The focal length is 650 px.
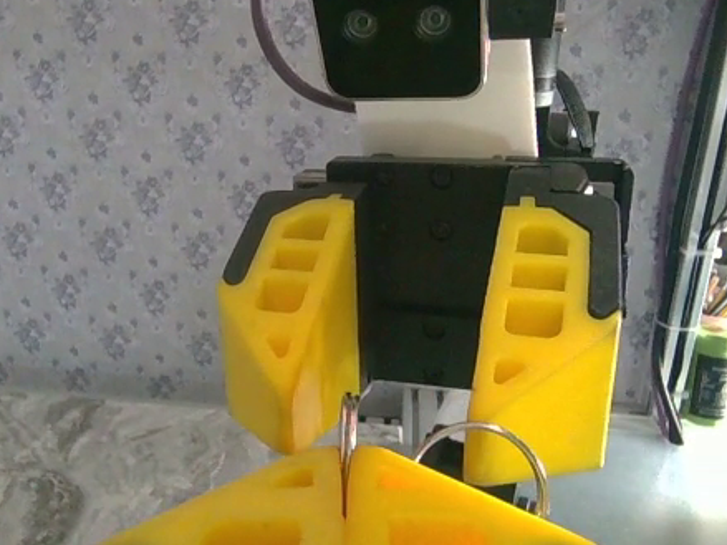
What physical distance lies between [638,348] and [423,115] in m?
0.663

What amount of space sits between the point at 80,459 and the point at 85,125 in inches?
14.45

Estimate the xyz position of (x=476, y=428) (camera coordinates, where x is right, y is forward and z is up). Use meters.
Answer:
(0.019, 0.111, -0.026)

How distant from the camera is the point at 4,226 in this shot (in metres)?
0.773

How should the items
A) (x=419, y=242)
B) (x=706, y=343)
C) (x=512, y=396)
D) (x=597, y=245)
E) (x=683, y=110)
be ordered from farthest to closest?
(x=706, y=343)
(x=683, y=110)
(x=419, y=242)
(x=597, y=245)
(x=512, y=396)

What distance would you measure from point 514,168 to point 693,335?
25.48 inches

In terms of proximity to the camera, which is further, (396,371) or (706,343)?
(706,343)

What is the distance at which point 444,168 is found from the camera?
0.571 ft

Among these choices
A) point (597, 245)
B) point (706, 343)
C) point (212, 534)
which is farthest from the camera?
point (706, 343)

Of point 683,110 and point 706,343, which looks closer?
point 683,110

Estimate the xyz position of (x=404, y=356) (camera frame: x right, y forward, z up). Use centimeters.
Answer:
(1.2, 19.6, -2.5)

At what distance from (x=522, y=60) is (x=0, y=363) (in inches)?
34.31

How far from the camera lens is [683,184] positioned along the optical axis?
2.243 ft

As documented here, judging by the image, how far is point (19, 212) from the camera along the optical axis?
0.766 meters

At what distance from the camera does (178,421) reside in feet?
2.348

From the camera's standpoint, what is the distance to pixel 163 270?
0.780 metres

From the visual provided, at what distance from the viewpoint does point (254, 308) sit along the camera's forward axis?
0.451 feet

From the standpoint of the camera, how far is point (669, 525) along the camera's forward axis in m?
0.604

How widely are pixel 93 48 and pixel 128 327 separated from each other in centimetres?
33.8

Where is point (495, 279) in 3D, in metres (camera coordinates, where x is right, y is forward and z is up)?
(0.027, 0.136, -0.001)

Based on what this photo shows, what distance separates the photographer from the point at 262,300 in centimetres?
14.2

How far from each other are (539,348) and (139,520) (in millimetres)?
549

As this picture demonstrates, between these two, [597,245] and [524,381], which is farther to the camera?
[597,245]
